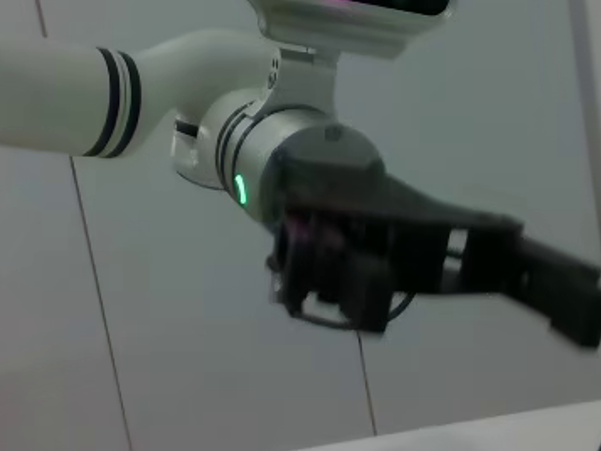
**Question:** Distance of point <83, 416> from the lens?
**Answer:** I'd estimate 58.3 in.

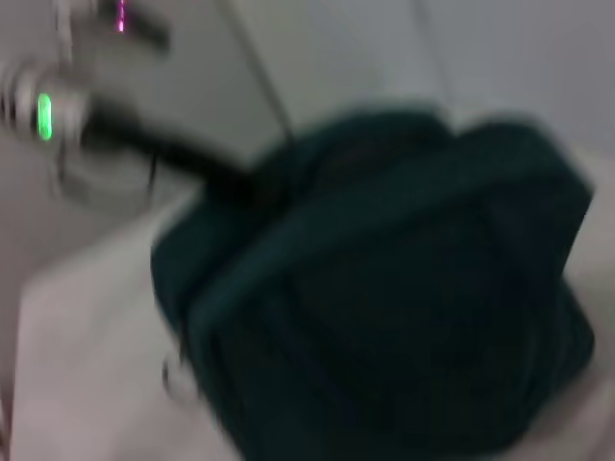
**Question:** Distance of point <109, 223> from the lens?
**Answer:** I'd estimate 56.2 in.

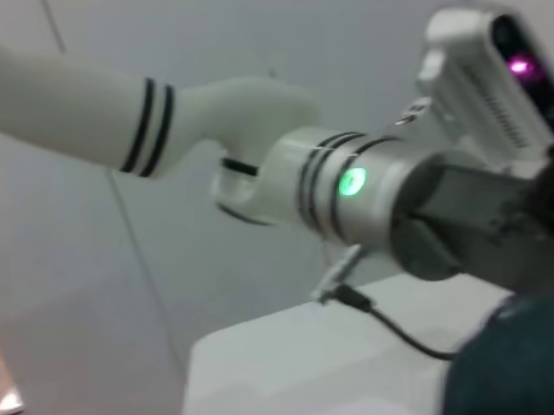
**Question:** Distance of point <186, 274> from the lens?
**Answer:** I'd estimate 57.3 in.

